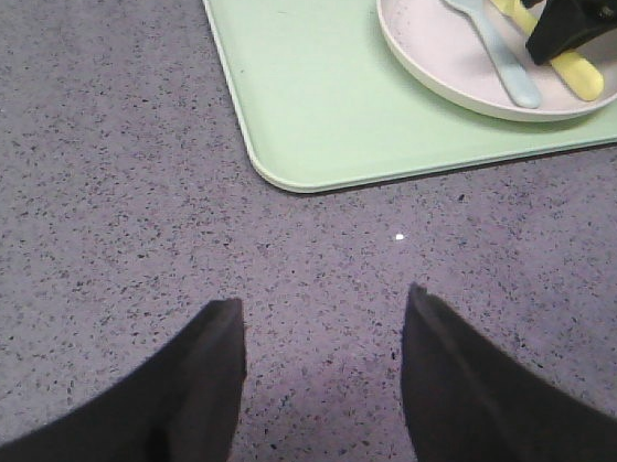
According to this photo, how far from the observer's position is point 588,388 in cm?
27.7

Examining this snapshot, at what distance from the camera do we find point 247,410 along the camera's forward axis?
0.839 ft

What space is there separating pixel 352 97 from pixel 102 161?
170 millimetres

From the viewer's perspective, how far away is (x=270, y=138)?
348mm

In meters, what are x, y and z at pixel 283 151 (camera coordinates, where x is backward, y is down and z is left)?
(-0.342, -0.051, 0.016)

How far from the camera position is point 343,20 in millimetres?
424

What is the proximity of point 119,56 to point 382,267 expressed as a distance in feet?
0.770

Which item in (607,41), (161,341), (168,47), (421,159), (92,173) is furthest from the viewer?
(607,41)

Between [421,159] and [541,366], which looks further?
[421,159]

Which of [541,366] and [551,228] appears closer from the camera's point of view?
[541,366]

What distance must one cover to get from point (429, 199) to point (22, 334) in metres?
0.233

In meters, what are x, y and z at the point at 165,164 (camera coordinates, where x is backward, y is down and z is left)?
(-0.328, -0.040, 0.087)

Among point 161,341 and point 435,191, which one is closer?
point 161,341

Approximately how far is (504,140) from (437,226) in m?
0.093

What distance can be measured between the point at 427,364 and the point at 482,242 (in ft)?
0.776

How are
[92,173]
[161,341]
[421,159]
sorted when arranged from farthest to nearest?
[421,159] → [92,173] → [161,341]

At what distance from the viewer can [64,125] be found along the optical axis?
33.8 centimetres

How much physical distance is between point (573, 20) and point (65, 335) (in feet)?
1.179

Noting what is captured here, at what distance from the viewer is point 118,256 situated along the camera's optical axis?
0.292 m

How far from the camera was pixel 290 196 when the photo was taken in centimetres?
32.5

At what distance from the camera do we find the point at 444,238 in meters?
0.319

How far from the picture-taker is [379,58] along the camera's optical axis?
402 mm

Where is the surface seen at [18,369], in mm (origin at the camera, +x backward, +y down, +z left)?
(-255, 63, 132)
